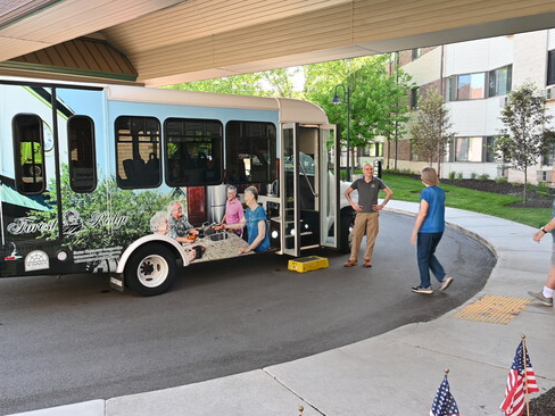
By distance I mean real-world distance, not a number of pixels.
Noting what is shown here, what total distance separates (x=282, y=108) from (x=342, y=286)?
10.6 ft

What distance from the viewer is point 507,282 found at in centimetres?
799

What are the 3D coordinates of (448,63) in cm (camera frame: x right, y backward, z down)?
(974, -2940, -826)

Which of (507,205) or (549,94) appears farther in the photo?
(549,94)

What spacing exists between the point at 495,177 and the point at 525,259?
18471mm

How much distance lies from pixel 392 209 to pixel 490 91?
42.7 feet

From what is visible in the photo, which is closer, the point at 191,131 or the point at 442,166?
the point at 191,131

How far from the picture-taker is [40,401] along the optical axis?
438 centimetres

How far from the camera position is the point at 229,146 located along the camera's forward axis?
27.2 ft

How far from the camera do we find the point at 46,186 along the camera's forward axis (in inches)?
258

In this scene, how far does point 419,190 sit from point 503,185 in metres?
3.82

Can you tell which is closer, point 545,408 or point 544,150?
point 545,408

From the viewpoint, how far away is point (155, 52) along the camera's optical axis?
43.5 feet

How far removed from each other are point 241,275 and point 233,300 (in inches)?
62.1

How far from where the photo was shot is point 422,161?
32991 millimetres

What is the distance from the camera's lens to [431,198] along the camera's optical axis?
7.30 metres

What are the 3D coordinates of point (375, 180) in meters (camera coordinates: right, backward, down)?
(1.78, -9.36, -0.51)

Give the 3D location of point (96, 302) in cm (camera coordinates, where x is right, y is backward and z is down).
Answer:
(-260, -734, 136)

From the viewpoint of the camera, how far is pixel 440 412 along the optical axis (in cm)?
275

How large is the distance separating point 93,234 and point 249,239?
8.67ft

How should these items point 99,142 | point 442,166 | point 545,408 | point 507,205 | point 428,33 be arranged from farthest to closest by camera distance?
point 442,166, point 507,205, point 428,33, point 99,142, point 545,408

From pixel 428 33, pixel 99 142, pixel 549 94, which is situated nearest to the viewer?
pixel 99 142

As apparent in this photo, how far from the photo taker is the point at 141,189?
24.2ft
